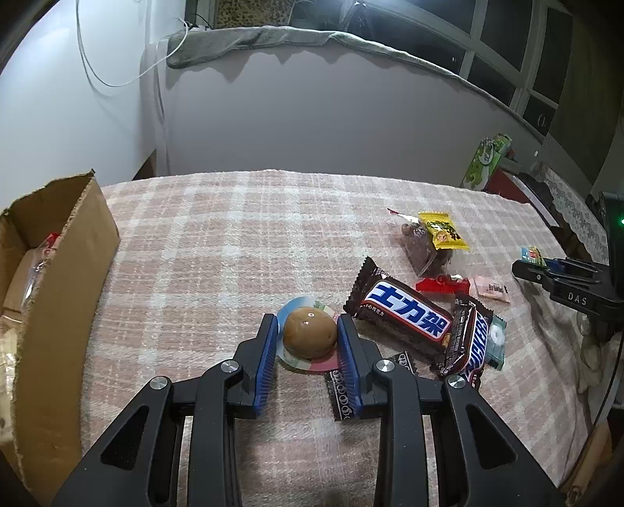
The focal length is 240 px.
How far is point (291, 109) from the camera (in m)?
0.537
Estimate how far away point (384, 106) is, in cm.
55.0
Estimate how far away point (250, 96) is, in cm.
49.0
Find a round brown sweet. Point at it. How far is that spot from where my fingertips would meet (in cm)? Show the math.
Where the fingertips would meet: at (306, 321), depth ≈ 13.1 cm
Round brown sweet: at (311, 333), depth ≈ 11.3 cm
Forward = object depth − fingertip depth = 11.3 − 13.1 = -1.8 cm
Right of the fingertips ≈ 0.2 cm
Down from the fingertips ≈ 0.2 cm
Total distance = √(forward² + right² + down²) = √((-1.8)² + 0.2² + 0.2²) = 1.8 cm
